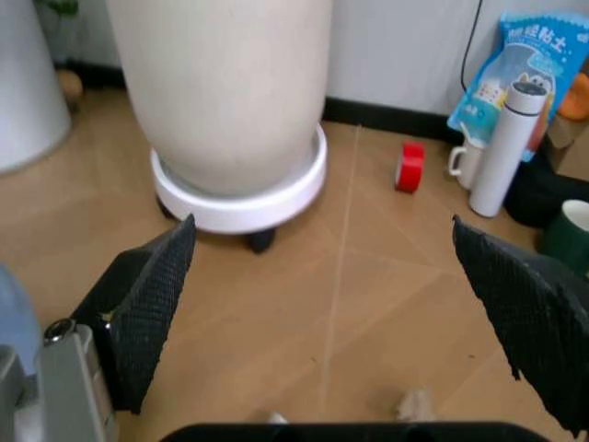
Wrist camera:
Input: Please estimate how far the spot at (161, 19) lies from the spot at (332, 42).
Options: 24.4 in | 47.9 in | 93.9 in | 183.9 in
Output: 24.4 in
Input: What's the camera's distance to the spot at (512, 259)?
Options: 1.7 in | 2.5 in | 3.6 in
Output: 3.6 in
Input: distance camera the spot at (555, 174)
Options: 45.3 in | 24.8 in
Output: 24.8 in
